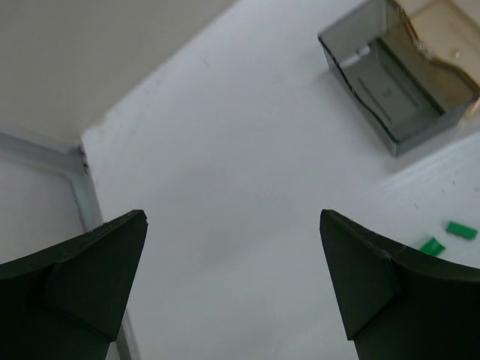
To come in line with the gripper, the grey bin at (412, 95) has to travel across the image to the left.
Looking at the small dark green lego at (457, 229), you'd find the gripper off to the left in this shot.
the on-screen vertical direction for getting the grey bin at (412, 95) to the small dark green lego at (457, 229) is down
